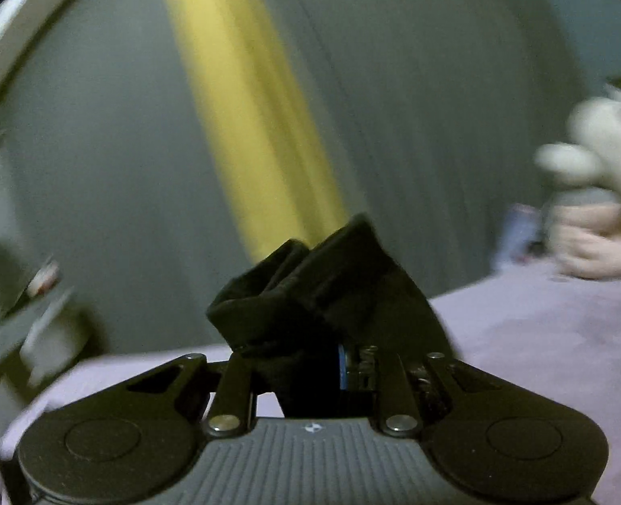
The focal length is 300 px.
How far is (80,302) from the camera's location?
143.8 cm

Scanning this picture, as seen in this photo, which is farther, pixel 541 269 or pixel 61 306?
pixel 61 306

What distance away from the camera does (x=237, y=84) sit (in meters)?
0.933

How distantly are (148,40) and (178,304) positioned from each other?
1.213 metres

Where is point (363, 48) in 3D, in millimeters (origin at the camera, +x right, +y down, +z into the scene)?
(193, -766, 916)

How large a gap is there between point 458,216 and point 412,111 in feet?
1.444

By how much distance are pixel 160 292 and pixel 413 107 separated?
132.4cm

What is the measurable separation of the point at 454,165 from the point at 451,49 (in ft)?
1.569

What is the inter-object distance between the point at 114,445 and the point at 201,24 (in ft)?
4.269

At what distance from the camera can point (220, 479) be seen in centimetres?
3.9

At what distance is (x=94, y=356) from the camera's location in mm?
1455

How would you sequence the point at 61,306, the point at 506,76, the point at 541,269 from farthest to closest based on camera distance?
the point at 61,306 > the point at 506,76 > the point at 541,269

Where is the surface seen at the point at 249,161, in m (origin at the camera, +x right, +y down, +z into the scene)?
(-0.218, -0.325, 1.013)

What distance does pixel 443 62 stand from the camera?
0.886 metres

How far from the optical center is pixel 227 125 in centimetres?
98.7

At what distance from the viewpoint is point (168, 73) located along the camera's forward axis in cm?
94.3

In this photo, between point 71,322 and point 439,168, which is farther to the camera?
point 71,322

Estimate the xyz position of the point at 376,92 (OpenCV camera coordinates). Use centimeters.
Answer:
(23.9, -58.7, 96.6)

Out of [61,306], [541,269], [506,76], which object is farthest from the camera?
[61,306]

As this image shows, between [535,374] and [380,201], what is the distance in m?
0.927

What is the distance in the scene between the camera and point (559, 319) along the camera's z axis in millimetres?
250

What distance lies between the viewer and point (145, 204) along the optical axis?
1.136 m

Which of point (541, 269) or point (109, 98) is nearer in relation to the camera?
point (541, 269)
